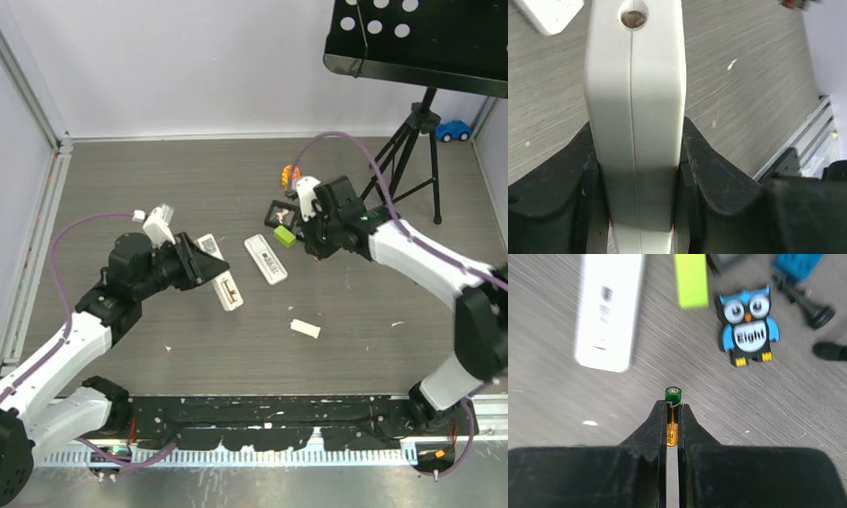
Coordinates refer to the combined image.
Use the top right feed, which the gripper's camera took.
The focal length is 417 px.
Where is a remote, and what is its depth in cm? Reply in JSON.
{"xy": [635, 80], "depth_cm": 7.9}
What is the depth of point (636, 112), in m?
0.09
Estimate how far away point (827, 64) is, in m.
0.77
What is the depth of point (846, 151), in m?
0.80
